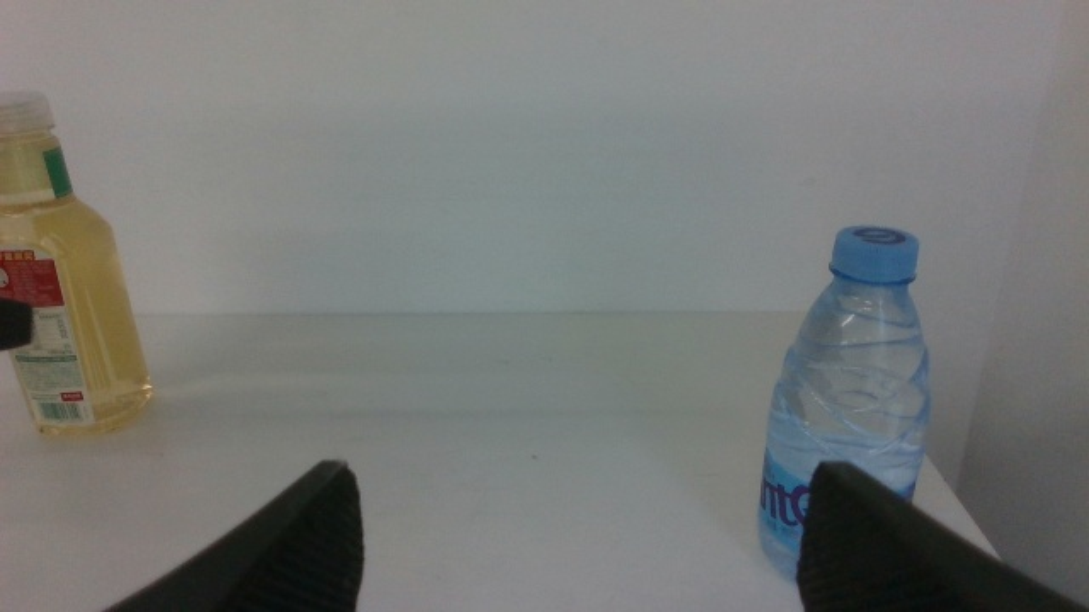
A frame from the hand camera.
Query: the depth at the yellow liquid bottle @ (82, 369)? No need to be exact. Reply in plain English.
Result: That's 475 millimeters.
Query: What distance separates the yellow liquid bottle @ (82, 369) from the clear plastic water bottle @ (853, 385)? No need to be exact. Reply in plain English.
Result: roughly 437 millimeters
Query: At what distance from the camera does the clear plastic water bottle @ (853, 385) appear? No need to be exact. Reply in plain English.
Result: 312 millimeters or so.
